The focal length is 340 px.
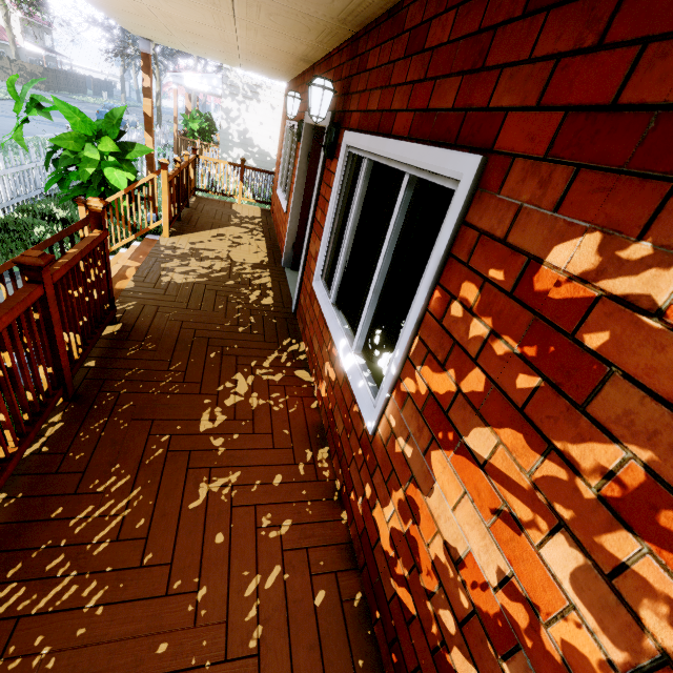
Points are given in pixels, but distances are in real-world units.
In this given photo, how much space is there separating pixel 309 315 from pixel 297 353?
1.40 ft

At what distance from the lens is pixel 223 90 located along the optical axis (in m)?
13.9

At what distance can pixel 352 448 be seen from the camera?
216cm

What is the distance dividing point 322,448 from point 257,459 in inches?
19.8

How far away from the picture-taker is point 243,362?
3.27 meters

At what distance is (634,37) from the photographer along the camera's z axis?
2.49 ft

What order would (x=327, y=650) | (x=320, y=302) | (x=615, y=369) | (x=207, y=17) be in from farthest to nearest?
(x=207, y=17) → (x=320, y=302) → (x=327, y=650) → (x=615, y=369)

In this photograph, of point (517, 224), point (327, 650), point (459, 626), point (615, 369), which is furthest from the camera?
point (327, 650)

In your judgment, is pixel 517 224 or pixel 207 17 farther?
pixel 207 17

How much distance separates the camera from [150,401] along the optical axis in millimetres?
2605

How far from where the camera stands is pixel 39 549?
65.4 inches

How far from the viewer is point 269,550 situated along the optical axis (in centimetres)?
190

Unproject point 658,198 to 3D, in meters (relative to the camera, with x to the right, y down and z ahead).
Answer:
(0.66, -0.28, 0.69)

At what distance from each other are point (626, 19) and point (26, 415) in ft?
9.84

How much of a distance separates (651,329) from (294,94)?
17.2 feet

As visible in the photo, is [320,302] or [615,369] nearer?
[615,369]

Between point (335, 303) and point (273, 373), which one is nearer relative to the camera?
point (335, 303)

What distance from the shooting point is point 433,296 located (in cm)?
143

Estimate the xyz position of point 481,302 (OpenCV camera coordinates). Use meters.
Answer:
(0.50, -0.12, 1.16)

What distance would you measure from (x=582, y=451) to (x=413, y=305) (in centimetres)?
89

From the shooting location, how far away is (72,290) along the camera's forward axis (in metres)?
2.38

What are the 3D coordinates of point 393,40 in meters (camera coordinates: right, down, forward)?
(0.35, -1.80, 2.05)

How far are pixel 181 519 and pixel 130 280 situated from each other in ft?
10.6
